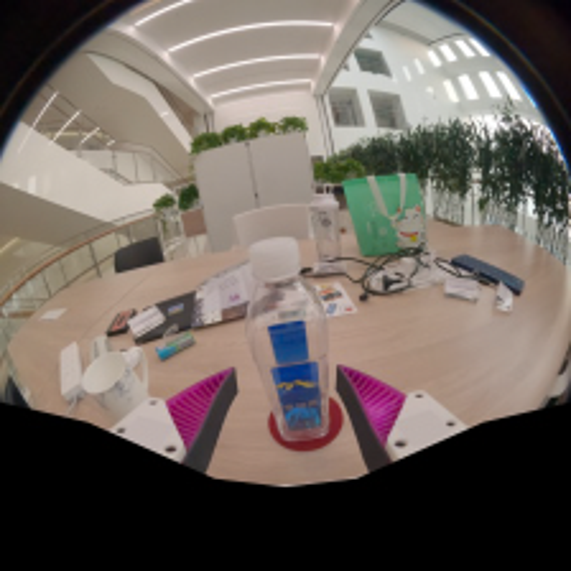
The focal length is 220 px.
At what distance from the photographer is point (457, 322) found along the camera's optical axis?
32.9cm

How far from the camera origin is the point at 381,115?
4.67 meters

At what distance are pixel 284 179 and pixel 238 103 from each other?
5.72m

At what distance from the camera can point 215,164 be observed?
260.3 centimetres

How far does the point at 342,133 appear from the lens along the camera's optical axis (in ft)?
17.60

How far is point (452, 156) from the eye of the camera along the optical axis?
1.90m

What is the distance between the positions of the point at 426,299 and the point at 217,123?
8.10 meters

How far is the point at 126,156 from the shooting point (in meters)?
3.19

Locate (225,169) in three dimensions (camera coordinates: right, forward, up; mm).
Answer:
(-826, 2640, 1546)

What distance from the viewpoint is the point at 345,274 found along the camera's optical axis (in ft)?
1.95

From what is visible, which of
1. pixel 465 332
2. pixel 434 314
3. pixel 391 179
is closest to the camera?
pixel 465 332

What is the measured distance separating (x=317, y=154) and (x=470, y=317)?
7.04 metres

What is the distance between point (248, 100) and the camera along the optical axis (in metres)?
5.44

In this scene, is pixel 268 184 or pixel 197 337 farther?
pixel 268 184

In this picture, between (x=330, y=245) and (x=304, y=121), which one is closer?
(x=330, y=245)

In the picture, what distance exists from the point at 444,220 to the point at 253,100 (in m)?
6.82

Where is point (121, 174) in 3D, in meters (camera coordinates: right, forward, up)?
(-3.386, 3.119, 2.238)

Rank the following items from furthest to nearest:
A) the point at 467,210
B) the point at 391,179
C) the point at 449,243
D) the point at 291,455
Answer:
1. the point at 467,210
2. the point at 449,243
3. the point at 391,179
4. the point at 291,455

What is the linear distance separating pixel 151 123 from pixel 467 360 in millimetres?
6313

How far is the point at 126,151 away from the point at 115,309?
4817 millimetres

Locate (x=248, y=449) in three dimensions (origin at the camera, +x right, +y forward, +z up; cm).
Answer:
(-4.4, 20.1, -19.2)

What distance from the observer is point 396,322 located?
0.38 m

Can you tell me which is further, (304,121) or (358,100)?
(358,100)
